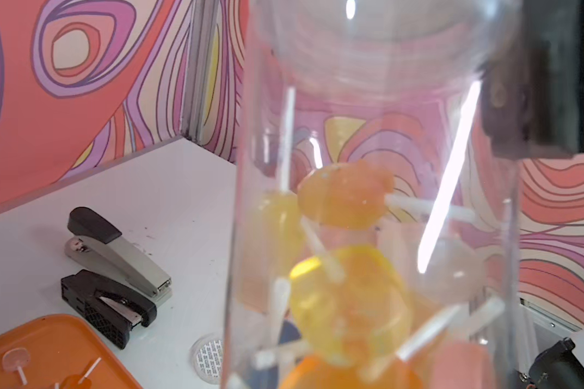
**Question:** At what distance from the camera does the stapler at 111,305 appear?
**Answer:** 0.42 m

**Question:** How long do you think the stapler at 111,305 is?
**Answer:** 0.09 m

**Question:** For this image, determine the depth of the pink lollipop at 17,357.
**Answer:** 0.36 m

